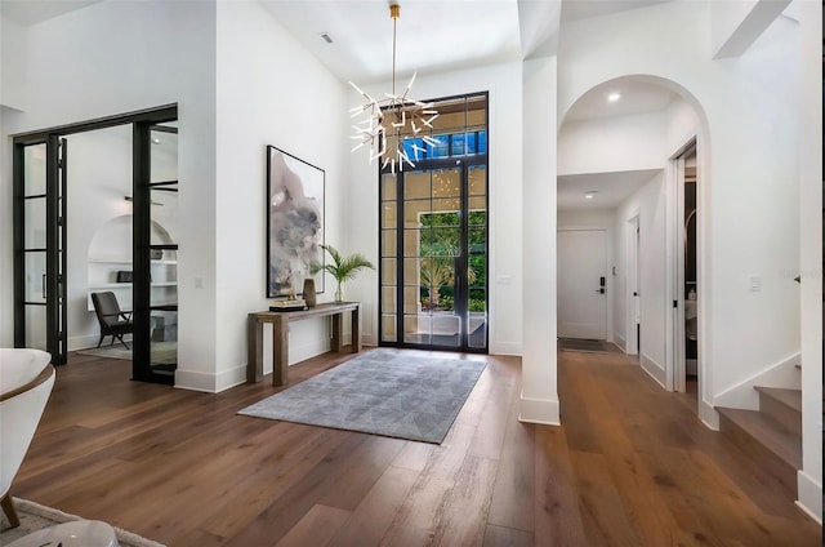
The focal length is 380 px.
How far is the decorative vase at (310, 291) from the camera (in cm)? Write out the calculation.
Opposite edges: (308, 278), (310, 308)
Physical size ≈ 39.1 cm
Size in the image = √((310 − 308)² + (308 − 278)²) = 30 px
Distance = focal length × physical size ÷ size in the image = 380 × 39.1 ÷ 30 = 495.3 cm
